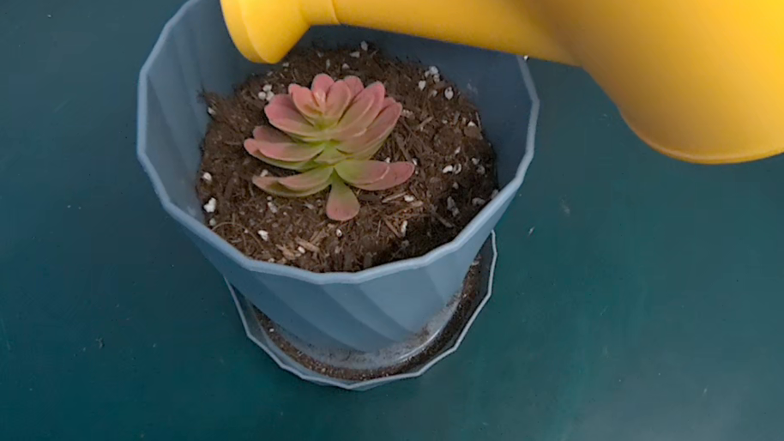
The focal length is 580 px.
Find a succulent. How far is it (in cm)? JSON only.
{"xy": [336, 119], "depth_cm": 22.0}
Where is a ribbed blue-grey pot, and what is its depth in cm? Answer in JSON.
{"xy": [370, 309], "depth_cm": 19.5}
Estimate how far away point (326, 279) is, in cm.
17.2
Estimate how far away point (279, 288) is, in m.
0.184
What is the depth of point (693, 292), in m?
0.315
